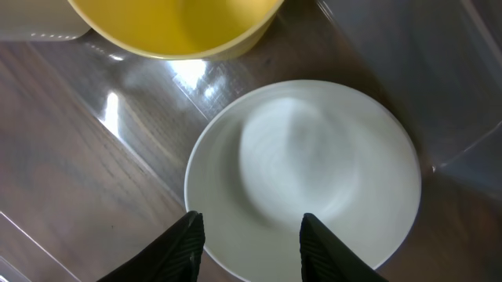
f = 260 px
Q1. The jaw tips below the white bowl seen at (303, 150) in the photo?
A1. Yes.

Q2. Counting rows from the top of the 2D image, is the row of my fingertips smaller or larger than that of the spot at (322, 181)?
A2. Larger.

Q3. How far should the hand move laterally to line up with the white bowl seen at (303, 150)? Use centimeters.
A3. Right by 3.8 centimeters.

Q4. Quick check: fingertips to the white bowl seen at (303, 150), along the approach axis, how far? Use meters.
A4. ~0.086 meters.

